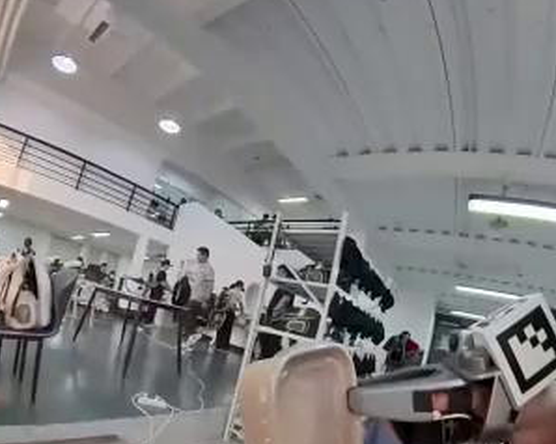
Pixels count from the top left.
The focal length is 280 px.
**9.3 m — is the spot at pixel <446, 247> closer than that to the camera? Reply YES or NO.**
YES

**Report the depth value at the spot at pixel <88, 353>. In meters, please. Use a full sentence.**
From the look of it, the spot at pixel <88, 353> is 2.16 m from the camera.

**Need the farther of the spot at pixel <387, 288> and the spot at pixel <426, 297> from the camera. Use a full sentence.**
From the camera's viewpoint, the farther of the spot at pixel <387, 288> and the spot at pixel <426, 297> is the spot at pixel <426, 297>.

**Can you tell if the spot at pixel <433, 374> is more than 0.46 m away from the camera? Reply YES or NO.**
NO

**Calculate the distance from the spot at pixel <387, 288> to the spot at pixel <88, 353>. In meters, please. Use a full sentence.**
The spot at pixel <88, 353> lies at a distance from the spot at pixel <387, 288> of about 3.29 m.

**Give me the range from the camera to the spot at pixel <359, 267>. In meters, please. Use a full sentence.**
The spot at pixel <359, 267> is at a depth of 2.35 m.

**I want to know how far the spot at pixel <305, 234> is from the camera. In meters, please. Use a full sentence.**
In this image, the depth of the spot at pixel <305, 234> is roughly 2.39 m.

